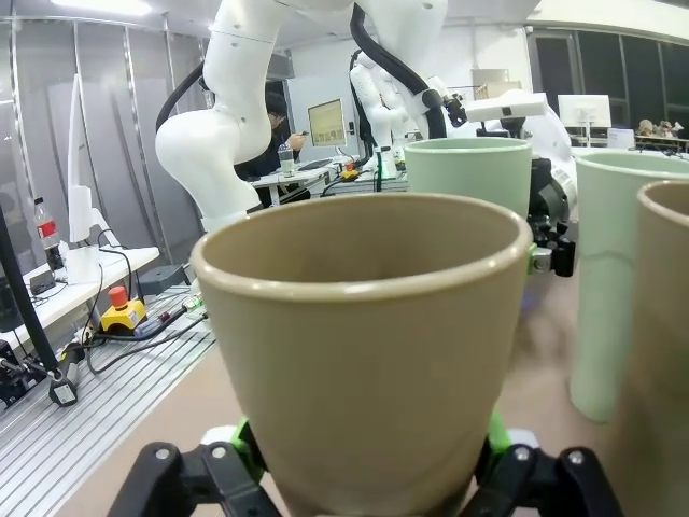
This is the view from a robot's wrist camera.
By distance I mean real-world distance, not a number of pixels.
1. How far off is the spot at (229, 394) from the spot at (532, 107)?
36.7 cm
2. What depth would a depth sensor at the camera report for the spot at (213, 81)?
54.8 cm
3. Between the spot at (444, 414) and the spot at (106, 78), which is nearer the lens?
the spot at (444, 414)
